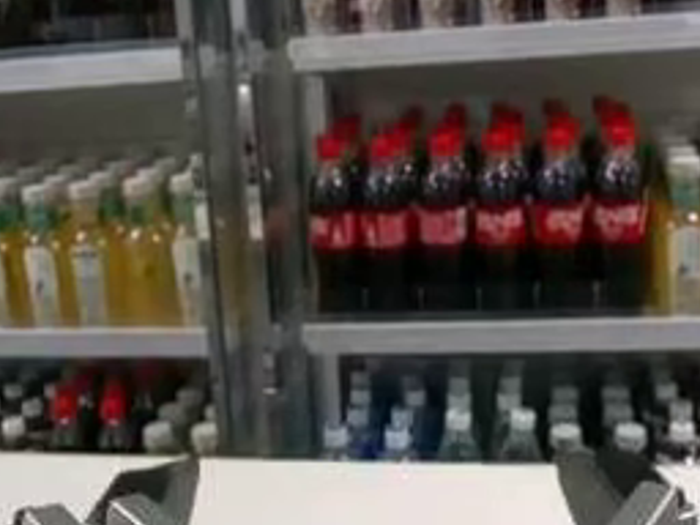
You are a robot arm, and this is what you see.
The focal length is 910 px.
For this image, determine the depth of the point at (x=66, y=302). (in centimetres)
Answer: 125.1 cm.
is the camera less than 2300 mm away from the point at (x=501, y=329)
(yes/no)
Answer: Yes.
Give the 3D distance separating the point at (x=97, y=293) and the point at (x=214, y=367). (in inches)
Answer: 9.4 in.
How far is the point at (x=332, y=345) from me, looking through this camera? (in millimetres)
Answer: 1162 mm.
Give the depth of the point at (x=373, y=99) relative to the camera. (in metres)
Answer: 1.413 m.
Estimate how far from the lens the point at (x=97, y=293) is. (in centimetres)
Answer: 123.1 cm.
